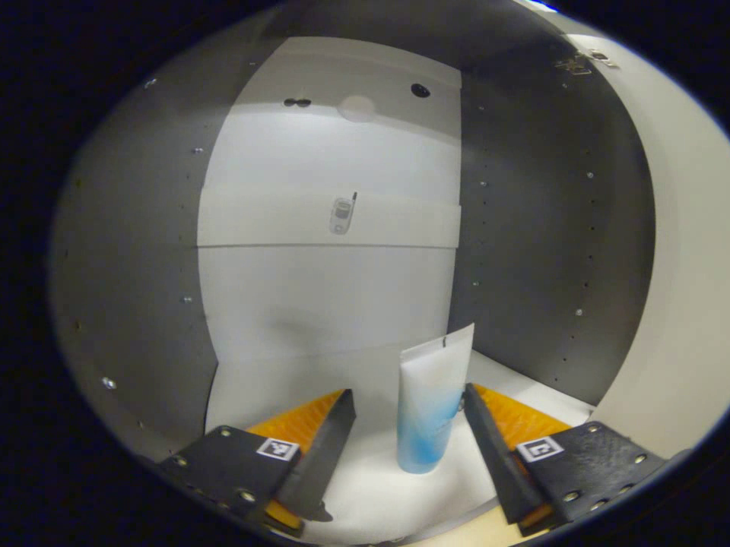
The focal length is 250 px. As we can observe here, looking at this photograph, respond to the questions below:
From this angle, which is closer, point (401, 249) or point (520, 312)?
point (520, 312)

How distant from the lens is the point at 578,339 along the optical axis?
16.5 cm

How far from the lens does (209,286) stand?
26.8 cm

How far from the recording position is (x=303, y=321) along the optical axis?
31.6 centimetres

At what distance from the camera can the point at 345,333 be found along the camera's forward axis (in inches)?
13.18

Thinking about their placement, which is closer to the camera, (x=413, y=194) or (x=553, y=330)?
(x=553, y=330)

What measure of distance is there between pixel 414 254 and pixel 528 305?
17.7 cm

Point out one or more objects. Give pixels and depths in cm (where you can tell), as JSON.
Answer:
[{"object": "smooth white back panel", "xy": [326, 289], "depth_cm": 31.9}, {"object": "smooth white cabinet floor", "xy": [372, 493]}]

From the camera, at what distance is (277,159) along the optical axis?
0.906ft

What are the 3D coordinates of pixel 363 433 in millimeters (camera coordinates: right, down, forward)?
(-8, 154, 167)

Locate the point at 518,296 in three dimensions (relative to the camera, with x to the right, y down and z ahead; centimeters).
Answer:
(18.1, 3.2, 24.6)

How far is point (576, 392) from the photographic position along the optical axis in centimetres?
15.4

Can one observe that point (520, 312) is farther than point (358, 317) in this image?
No

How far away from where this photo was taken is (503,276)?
0.271 m

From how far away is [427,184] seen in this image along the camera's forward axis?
1.107 ft

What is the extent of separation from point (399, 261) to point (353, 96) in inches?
12.08

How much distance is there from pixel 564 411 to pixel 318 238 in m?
0.366

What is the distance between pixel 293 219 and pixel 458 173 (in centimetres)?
26.8
